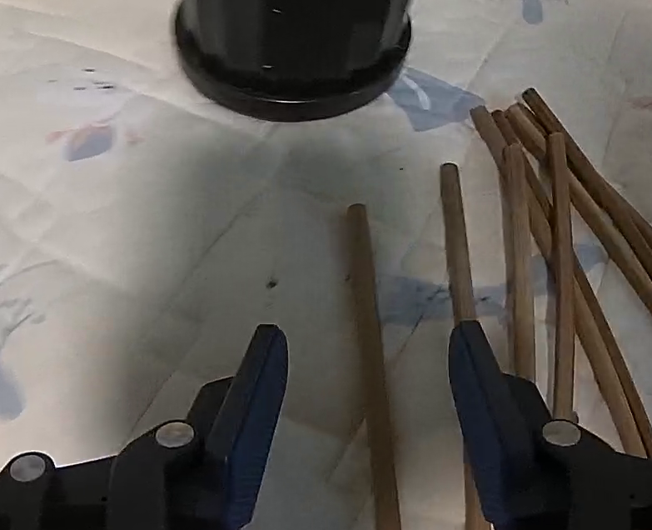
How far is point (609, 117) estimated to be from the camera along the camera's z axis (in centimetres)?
22.9

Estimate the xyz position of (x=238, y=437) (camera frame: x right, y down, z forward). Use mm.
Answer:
(-15, 30, 84)

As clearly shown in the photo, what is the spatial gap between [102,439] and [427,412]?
10.8cm

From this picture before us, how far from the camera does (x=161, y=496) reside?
69mm

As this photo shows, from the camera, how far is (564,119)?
0.737 feet

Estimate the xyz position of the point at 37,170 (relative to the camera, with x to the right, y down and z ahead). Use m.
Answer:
(-0.122, -0.036, 0.189)

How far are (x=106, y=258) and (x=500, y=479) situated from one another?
15.3 centimetres

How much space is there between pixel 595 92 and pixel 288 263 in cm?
18.7

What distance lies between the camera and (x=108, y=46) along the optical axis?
21.8 cm

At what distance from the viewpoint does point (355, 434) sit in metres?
0.16

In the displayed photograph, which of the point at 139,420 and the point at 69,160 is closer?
the point at 139,420

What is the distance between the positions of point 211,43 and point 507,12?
0.17 m

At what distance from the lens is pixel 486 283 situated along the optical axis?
0.609 feet

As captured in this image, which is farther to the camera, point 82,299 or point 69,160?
point 69,160

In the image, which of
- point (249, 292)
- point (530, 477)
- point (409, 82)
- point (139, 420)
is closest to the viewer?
point (530, 477)

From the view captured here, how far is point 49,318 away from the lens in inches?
6.52

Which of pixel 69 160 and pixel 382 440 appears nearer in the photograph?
pixel 382 440

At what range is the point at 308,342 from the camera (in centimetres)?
17.2

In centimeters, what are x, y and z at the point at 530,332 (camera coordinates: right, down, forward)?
(7.3, 2.5, 17.3)

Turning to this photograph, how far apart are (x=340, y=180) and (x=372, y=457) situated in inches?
4.12

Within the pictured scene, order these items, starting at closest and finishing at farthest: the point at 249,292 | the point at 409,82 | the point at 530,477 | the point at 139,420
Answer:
the point at 530,477 < the point at 139,420 < the point at 249,292 < the point at 409,82

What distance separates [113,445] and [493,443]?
0.12 meters

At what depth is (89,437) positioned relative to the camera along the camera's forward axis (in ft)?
0.50
